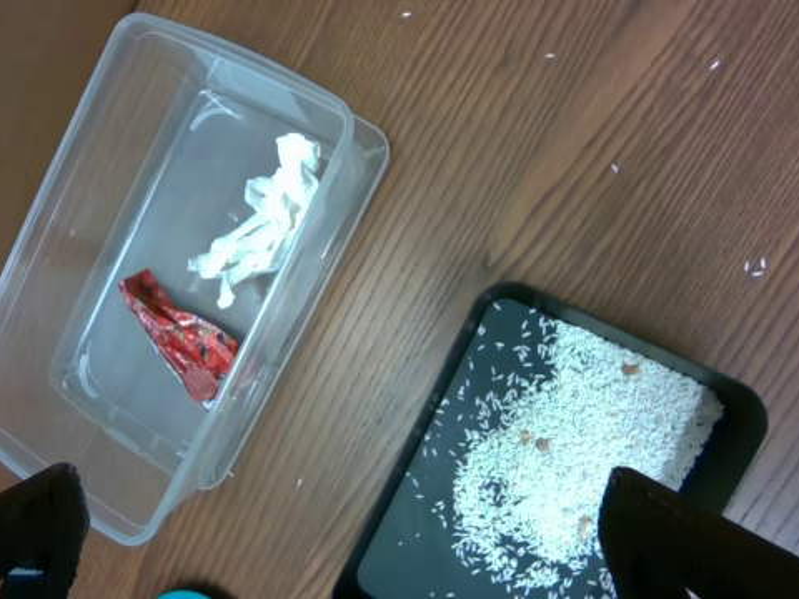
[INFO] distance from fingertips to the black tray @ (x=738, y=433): 35.9 cm
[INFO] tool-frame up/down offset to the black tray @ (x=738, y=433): down: 15.0 cm
